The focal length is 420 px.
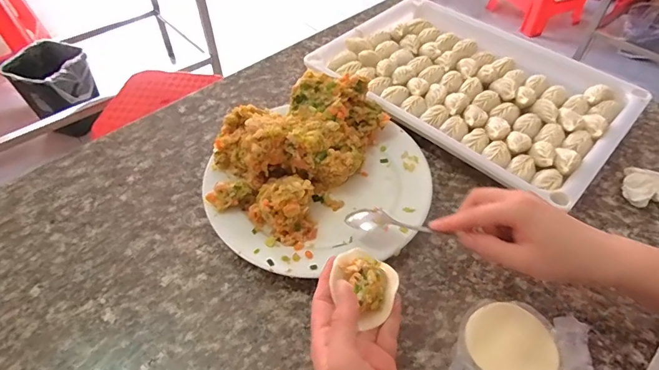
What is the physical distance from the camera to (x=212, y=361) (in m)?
0.368

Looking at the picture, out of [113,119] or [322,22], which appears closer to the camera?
[113,119]

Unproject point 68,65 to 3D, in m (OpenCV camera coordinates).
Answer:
(-0.890, -0.411, 1.431)

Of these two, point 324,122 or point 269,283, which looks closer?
point 269,283

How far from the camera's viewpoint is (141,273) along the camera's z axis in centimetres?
42.1

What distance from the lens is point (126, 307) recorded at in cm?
39.9

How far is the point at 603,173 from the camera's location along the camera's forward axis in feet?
1.661

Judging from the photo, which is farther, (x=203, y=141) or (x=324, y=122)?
(x=203, y=141)

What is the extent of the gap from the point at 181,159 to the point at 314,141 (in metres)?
0.186

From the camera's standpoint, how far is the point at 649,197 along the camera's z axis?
0.462 metres

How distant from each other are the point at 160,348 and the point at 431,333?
24.5 centimetres

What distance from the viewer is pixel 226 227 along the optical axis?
42.8cm

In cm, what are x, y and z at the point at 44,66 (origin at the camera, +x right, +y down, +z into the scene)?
(-106.9, -44.4, 157.2)

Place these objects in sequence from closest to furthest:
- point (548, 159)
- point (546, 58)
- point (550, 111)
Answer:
point (548, 159) → point (550, 111) → point (546, 58)

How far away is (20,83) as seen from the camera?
1.389 metres

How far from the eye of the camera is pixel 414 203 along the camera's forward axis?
45.0 centimetres

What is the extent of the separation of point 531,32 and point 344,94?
1985 mm

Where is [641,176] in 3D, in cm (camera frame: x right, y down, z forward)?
(35.4, -1.0, 47.5)

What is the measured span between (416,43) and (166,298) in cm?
47.6

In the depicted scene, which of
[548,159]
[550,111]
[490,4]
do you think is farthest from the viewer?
[490,4]

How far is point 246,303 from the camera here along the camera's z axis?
0.402 meters

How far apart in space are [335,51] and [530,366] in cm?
45.4

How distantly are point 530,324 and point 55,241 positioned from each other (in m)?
0.477
